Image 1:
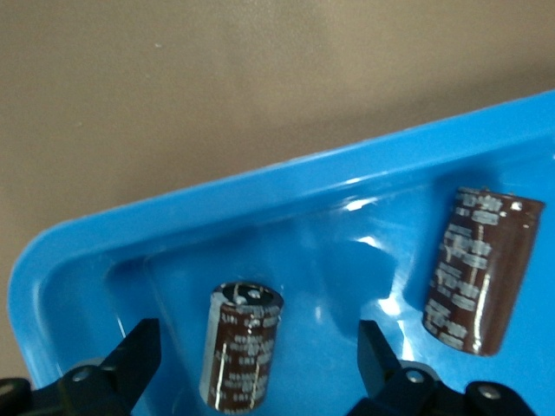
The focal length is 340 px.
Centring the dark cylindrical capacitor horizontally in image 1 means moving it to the left.
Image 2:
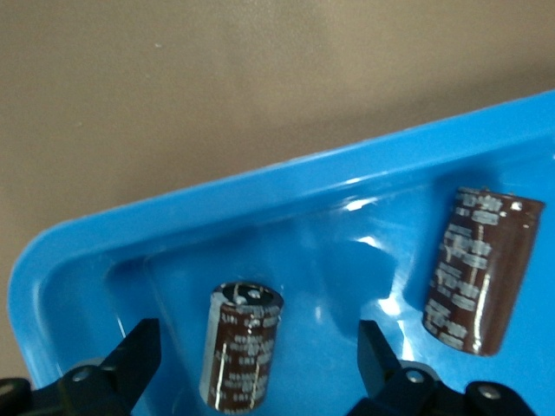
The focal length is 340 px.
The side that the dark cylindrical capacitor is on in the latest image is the right.
